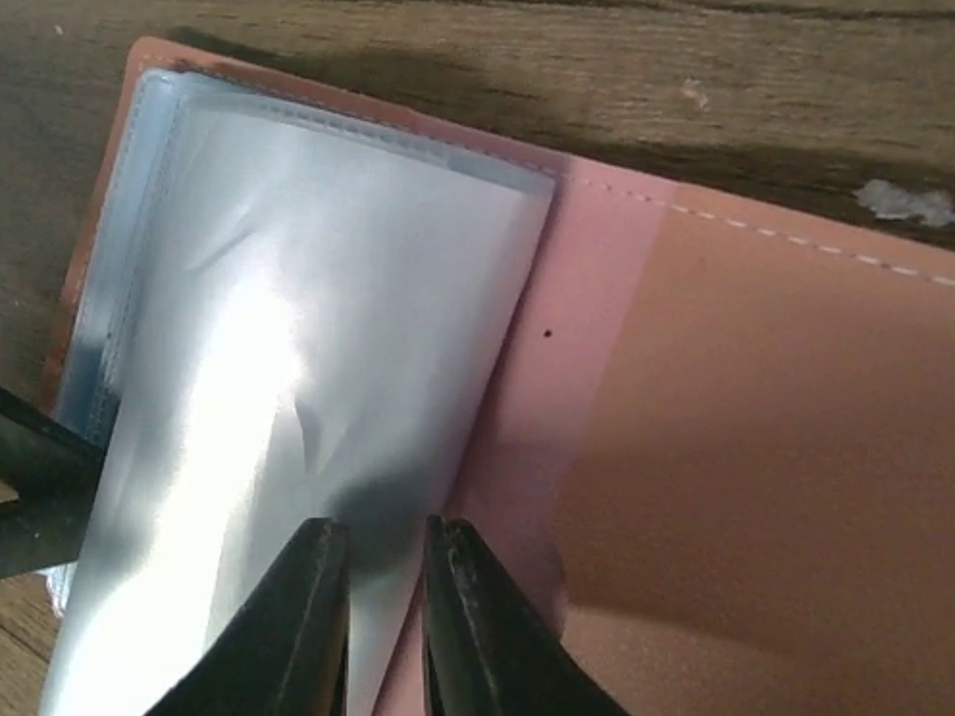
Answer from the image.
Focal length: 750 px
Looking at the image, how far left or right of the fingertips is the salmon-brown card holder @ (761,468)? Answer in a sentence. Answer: That's 4.3 cm right.
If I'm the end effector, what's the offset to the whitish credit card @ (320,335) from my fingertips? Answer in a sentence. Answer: You'd move 0.8 cm left, 2.6 cm up and 1.2 cm forward.
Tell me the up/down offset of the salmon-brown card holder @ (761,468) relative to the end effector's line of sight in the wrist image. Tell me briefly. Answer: Looks like 1.7 cm up.
